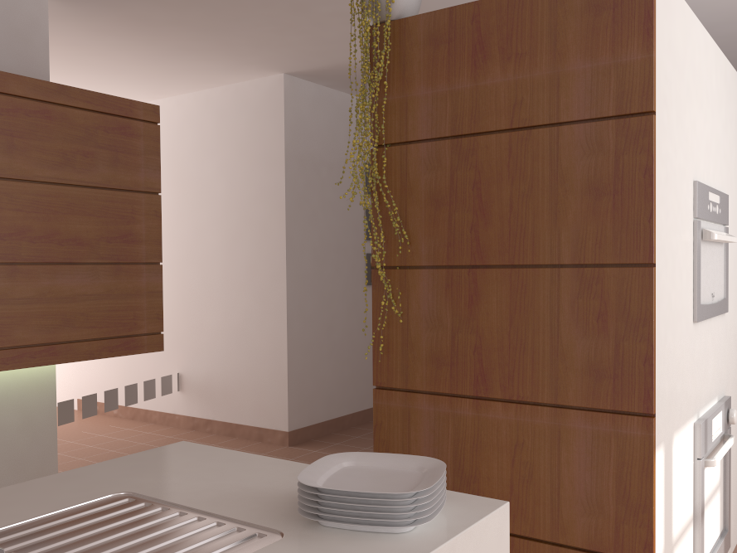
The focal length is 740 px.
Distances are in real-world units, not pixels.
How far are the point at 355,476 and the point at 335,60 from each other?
3.81 meters

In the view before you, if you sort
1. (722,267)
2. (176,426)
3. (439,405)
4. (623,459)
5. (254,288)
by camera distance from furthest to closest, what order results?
(176,426) → (254,288) → (722,267) → (439,405) → (623,459)

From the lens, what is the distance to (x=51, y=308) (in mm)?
3108

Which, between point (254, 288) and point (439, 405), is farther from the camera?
point (254, 288)

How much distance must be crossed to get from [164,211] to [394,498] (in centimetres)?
484

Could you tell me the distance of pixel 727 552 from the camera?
281 centimetres

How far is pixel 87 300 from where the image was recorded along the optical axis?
325 centimetres

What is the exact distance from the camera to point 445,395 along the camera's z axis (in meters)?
2.33

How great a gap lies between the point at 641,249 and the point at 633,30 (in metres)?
0.58

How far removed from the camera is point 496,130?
220 cm

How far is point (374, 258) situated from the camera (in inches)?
92.5

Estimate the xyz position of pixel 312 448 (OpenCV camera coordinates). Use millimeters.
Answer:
(-370, 1144, 4881)

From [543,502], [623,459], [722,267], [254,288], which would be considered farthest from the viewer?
[254,288]

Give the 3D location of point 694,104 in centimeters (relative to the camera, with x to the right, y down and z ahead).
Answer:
(104, -55, 237)

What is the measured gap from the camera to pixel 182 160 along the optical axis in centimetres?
547

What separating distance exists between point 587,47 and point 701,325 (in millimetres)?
1051

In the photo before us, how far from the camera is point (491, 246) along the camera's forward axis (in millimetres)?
2208

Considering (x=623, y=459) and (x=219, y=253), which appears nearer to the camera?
(x=623, y=459)

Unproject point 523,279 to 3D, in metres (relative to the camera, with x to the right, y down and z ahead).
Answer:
(0.45, 0.01, 2.15)

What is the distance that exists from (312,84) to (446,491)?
4.25 m

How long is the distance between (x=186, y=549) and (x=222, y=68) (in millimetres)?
4148

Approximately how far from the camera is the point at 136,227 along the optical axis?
347 centimetres
